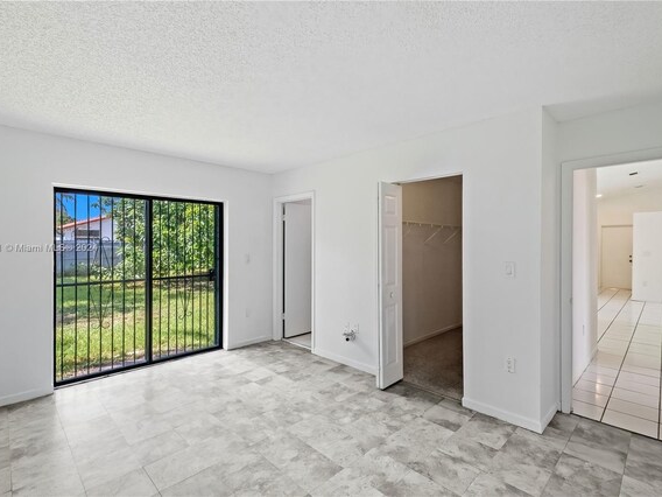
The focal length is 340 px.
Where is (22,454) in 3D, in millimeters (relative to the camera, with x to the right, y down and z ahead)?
(-2158, 1439, 2304)

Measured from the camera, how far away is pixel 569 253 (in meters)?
3.01

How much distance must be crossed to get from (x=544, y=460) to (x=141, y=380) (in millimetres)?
3713

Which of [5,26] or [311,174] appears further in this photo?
[311,174]

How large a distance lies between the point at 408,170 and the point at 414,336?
2581 mm

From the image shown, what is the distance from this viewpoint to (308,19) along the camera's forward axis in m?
1.62

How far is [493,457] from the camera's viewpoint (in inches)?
91.7

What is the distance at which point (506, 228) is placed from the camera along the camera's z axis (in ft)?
9.43

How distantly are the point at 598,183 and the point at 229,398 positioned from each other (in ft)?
26.5

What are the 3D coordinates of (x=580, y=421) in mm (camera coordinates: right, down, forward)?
(2054, 1425, 2845)

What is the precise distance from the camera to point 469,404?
3044mm

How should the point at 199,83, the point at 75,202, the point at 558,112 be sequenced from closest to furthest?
the point at 199,83
the point at 558,112
the point at 75,202

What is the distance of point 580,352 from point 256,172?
469 cm

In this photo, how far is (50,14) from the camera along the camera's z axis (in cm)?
156

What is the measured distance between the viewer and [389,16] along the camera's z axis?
1.62 metres

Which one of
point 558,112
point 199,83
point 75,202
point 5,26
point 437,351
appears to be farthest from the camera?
point 437,351

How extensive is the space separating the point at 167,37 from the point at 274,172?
3349 millimetres

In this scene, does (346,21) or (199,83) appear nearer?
(346,21)

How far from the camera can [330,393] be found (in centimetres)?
332

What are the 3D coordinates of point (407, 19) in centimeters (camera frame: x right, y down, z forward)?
(36, -110, 164)

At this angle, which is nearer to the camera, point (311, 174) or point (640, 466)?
point (640, 466)

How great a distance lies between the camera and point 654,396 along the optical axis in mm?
3289

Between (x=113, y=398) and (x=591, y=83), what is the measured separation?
15.3 feet
